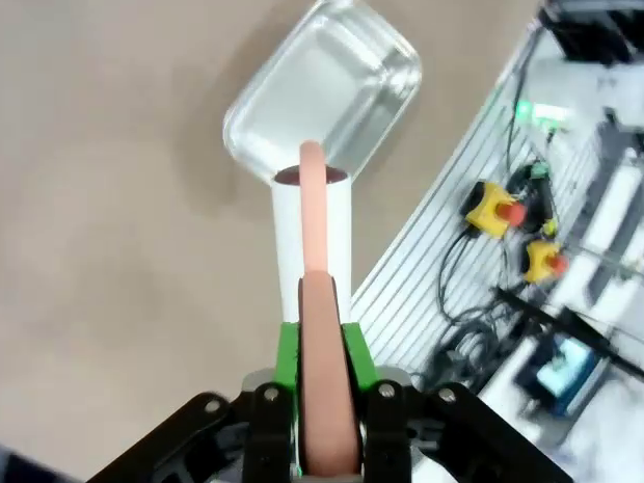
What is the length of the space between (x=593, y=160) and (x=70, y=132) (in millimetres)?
1096

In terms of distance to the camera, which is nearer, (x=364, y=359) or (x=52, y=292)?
(x=364, y=359)

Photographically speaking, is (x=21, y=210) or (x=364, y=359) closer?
(x=364, y=359)

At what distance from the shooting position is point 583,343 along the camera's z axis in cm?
49.7

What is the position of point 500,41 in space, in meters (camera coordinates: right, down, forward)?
(0.242, -0.272, 0.422)

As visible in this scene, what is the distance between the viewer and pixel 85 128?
29.1 cm

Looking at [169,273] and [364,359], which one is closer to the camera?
[364,359]

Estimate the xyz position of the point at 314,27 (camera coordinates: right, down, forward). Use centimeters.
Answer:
(-0.7, -21.4, 33.6)

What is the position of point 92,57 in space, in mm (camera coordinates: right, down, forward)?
(-211, -170, 274)

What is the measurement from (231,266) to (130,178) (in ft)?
0.449

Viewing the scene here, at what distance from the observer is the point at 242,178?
1.189 feet

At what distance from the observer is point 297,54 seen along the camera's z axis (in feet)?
1.126

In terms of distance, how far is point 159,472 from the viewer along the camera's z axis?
7.9 centimetres

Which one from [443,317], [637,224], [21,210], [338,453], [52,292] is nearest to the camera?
[338,453]

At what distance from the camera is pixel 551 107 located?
610 mm

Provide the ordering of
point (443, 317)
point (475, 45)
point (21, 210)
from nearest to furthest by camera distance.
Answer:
point (21, 210)
point (475, 45)
point (443, 317)

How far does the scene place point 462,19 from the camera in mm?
394

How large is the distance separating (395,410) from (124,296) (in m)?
0.336

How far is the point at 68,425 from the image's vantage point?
35.9 cm

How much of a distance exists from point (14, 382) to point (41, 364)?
57 mm

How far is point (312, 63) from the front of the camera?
35.2 centimetres

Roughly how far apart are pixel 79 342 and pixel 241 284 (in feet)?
0.646

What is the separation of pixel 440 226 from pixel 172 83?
51.0 centimetres
